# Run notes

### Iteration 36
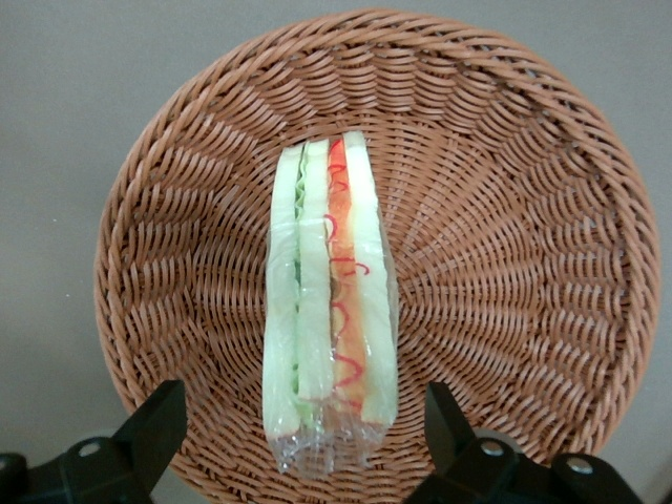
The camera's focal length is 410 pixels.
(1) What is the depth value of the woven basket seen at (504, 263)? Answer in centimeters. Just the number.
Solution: 24.5
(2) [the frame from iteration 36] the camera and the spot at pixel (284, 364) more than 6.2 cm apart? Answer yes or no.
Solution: Yes.

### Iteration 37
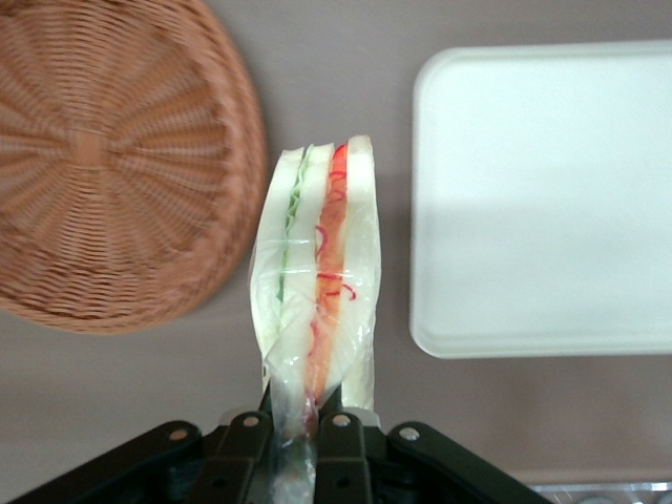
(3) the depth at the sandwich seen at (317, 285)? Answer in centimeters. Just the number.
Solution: 15.3

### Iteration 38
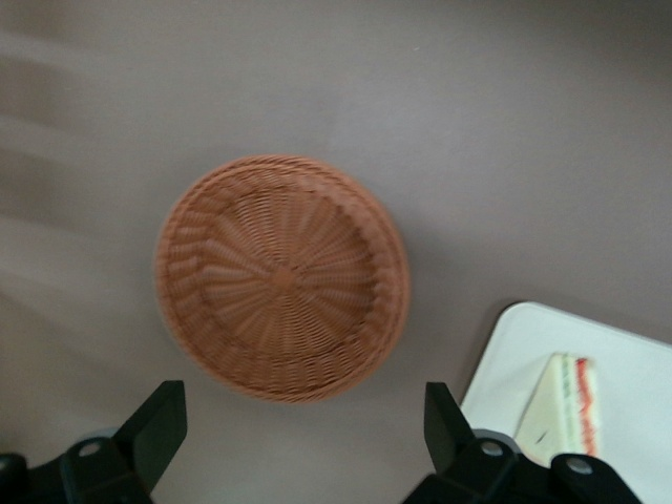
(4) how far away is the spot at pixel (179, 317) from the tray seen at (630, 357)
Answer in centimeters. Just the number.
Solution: 55.3
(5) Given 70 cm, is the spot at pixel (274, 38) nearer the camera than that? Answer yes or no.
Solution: Yes.
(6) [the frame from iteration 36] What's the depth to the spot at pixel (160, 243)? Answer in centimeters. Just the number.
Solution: 23.2
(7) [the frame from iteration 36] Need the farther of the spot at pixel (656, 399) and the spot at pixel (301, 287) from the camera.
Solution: spot at pixel (656, 399)

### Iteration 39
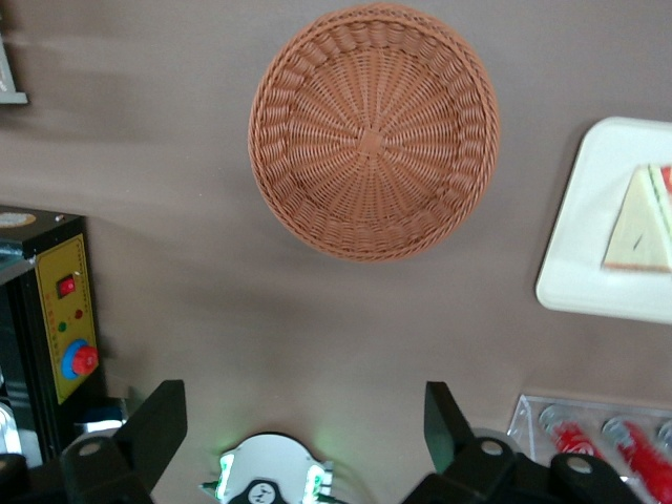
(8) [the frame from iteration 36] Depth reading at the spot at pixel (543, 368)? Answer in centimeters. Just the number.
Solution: 24.9
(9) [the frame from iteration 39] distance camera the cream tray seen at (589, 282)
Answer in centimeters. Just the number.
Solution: 58.5
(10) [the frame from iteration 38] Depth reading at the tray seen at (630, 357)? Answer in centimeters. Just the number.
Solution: 49.7
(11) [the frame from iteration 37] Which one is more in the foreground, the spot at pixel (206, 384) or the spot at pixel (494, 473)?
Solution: spot at pixel (494, 473)
